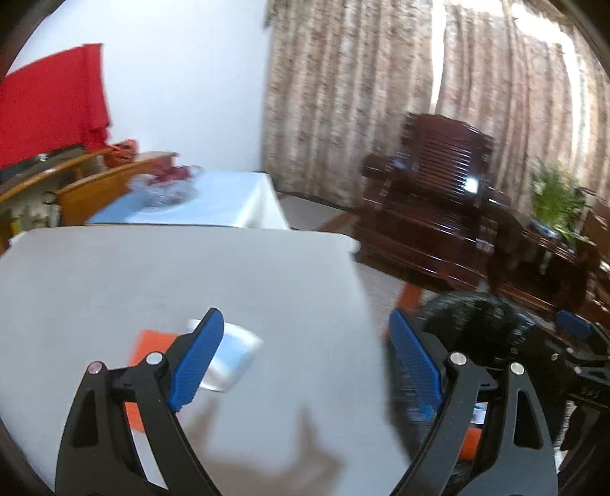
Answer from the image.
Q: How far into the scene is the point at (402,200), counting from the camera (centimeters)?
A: It's about 138.5 centimeters away.
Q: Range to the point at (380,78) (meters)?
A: Roughly 1.485 meters from the viewpoint.
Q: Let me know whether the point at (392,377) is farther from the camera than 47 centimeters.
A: no
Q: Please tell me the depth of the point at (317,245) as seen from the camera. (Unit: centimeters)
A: It's 48.8 centimeters away.
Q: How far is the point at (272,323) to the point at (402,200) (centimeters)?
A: About 133.4 centimeters apart.
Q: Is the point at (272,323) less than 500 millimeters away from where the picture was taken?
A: yes
